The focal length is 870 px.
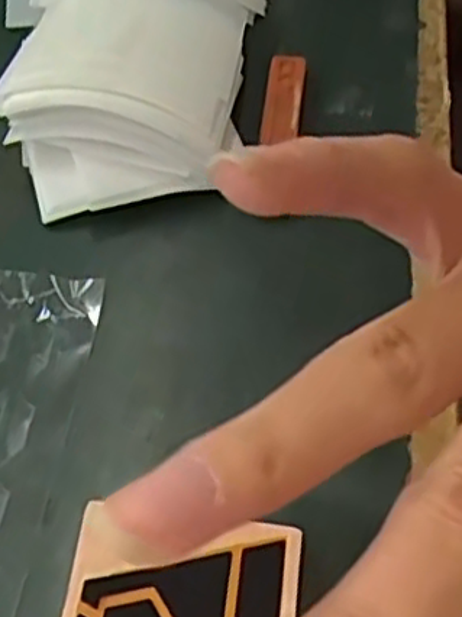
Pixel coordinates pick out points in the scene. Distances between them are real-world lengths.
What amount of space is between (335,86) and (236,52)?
3.8 centimetres

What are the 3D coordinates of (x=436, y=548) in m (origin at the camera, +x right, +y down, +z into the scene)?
(0.027, 0.031, 0.114)

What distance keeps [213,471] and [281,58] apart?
22.8 centimetres

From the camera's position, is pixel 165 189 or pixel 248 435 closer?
pixel 248 435

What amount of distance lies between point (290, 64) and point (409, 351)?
0.202 meters

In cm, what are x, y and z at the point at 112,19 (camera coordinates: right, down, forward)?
(-4.1, -9.9, 29.7)

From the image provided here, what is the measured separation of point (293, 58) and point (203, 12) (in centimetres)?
3.6

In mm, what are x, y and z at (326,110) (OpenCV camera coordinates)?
(33, -69, 308)

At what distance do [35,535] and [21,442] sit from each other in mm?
26

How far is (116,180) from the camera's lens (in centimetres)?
27.4

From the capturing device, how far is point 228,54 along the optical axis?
0.299 metres

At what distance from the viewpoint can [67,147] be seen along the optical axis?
0.273 metres

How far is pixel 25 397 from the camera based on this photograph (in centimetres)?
24.0

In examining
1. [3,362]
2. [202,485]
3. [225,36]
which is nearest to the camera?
[202,485]

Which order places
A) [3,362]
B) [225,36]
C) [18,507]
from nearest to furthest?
[18,507]
[3,362]
[225,36]

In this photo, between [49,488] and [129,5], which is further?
[129,5]

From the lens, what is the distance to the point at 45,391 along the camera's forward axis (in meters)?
0.240

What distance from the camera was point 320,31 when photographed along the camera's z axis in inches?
12.74

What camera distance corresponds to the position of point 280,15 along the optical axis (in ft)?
1.093

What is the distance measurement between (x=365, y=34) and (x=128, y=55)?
0.095 m

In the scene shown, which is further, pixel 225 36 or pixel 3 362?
pixel 225 36

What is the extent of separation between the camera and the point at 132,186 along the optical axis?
275 mm

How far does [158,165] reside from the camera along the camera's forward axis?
0.893 feet
